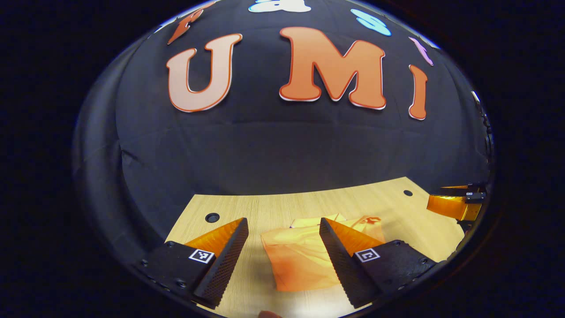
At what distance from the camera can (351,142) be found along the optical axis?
441mm

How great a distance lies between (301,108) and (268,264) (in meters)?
0.51

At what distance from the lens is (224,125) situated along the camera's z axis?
36.6cm

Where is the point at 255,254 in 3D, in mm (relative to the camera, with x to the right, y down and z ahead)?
(-79, 312, 332)

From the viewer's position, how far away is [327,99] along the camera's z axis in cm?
35.7

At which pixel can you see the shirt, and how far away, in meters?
(304,260), 0.300 meters

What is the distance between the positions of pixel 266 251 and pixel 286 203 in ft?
0.81

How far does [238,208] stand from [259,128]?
14.43 inches

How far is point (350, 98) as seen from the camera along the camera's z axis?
0.35 m

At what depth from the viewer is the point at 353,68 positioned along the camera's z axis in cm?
28.8

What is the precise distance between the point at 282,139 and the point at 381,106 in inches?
14.53

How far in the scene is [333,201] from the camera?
54.3cm

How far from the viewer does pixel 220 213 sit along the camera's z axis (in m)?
0.49

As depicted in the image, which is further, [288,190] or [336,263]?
[288,190]

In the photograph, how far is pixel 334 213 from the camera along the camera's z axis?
0.48m

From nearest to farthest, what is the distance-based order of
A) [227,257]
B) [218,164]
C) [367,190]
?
[227,257] < [218,164] < [367,190]

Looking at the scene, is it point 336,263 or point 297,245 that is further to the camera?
point 297,245

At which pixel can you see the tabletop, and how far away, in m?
(273, 212), 0.511 m

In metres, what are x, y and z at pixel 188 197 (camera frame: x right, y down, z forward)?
(-0.405, 0.173, 0.497)
